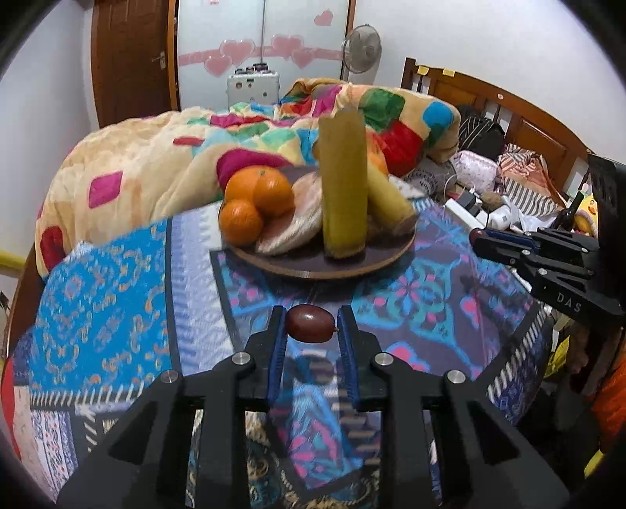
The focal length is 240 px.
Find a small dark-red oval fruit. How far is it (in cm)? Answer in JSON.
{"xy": [310, 324], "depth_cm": 11.1}
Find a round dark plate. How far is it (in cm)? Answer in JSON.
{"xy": [384, 262], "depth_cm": 17.4}
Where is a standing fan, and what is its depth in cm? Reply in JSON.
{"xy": [362, 49], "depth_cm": 123.8}
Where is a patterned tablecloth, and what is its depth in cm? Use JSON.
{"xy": [117, 274], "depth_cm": 17.9}
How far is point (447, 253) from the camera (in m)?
0.222
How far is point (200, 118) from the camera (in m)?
0.685
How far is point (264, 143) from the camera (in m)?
0.504
